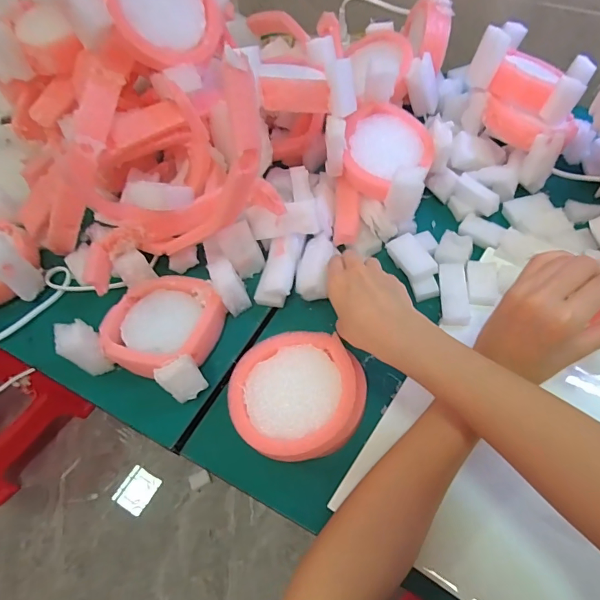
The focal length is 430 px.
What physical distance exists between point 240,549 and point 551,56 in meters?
1.14

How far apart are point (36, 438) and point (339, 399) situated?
45.06 inches

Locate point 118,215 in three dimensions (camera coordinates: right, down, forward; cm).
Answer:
(-16.7, -7.6, 43.4)

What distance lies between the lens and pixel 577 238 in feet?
1.33

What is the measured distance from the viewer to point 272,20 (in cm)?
62.4

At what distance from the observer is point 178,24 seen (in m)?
0.43

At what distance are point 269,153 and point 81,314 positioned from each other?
0.860 ft

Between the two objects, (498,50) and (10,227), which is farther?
(10,227)

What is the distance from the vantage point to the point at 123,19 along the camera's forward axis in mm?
400

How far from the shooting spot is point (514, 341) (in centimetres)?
25.7

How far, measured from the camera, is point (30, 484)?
114.3 cm

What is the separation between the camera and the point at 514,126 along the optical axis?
432 mm

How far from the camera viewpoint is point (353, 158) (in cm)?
44.0

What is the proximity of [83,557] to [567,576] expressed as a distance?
113.5 cm

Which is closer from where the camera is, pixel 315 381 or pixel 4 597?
pixel 315 381

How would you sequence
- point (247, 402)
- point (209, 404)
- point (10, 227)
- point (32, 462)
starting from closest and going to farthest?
point (247, 402) → point (209, 404) → point (10, 227) → point (32, 462)

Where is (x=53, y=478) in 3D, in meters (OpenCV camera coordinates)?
(-0.636, 0.476, 1.156)

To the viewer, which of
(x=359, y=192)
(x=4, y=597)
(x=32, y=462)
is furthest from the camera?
(x=32, y=462)

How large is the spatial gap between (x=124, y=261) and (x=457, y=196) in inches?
13.58

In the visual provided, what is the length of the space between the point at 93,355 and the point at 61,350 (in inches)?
0.97

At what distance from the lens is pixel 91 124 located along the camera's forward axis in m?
0.43

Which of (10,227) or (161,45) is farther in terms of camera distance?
(10,227)

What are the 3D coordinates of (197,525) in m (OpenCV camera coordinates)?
(-0.241, 0.550, 1.012)
